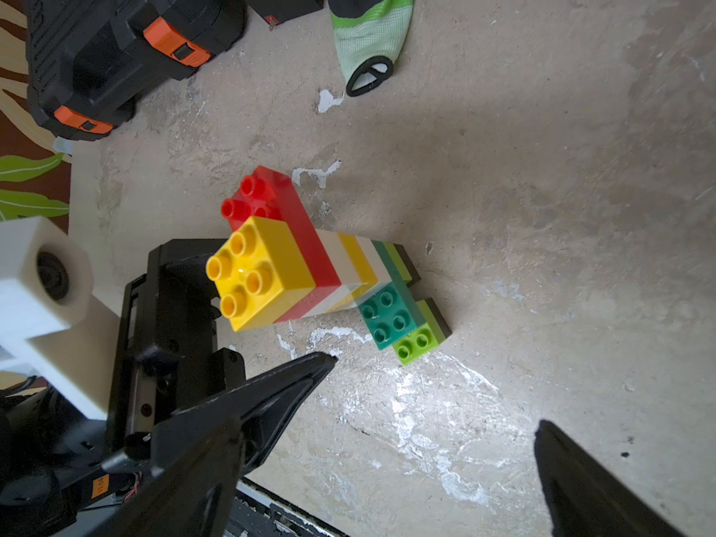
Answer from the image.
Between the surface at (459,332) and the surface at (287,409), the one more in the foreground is the surface at (287,409).
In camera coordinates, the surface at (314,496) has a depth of 30.2 cm.
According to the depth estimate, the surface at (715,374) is 15.6 cm from the camera.
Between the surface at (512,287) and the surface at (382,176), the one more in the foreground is the surface at (512,287).
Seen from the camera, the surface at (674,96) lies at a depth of 16.5 cm.
